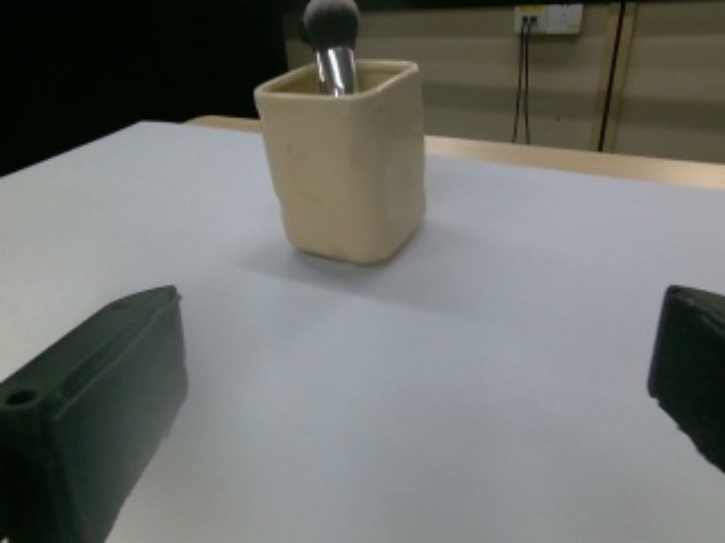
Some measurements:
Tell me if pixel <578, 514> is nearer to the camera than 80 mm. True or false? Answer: false
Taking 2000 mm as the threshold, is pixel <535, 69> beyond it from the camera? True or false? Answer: false
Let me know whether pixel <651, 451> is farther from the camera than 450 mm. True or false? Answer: false
